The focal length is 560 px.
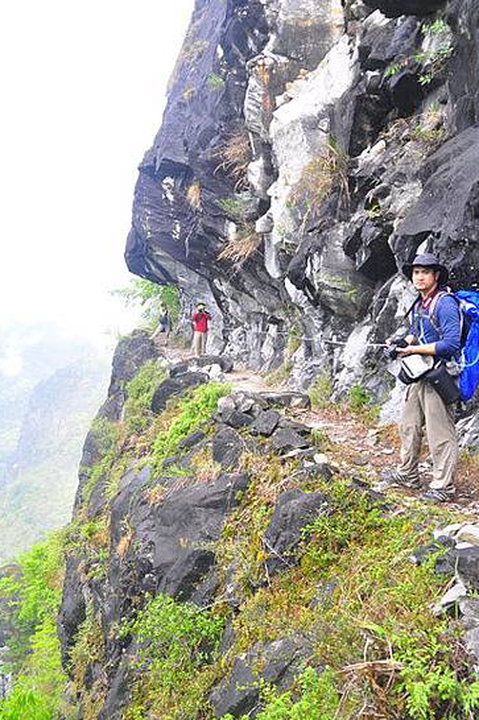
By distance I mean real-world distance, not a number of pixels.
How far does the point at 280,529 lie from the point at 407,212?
514 centimetres

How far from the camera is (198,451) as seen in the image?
818cm

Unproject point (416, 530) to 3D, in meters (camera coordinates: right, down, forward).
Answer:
(1.42, 1.37, 4.46)

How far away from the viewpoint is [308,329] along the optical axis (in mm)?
12098

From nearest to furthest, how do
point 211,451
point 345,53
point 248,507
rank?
point 248,507 → point 211,451 → point 345,53

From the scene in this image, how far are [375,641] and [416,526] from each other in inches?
57.7

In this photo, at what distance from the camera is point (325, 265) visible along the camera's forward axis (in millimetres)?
10219

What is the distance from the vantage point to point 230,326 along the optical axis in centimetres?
1971

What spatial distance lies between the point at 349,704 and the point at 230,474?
399cm

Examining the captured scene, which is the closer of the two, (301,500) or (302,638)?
(302,638)

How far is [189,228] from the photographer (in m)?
18.9

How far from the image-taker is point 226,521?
6409mm

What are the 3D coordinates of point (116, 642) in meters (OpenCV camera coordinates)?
(-1.58, 3.65, 7.25)

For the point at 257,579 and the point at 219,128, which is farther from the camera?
the point at 219,128

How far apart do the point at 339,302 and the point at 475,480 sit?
520 centimetres

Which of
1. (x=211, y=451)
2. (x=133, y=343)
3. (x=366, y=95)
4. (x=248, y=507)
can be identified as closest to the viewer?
(x=248, y=507)

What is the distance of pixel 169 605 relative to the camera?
571cm

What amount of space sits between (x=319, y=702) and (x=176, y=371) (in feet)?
37.3

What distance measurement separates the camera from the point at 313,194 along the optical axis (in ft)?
37.8

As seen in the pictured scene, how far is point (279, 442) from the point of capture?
671 cm

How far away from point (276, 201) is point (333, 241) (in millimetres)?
3373

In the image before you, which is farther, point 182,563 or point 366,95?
point 366,95

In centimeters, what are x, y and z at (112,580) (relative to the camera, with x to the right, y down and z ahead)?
(-185, 323, 820)
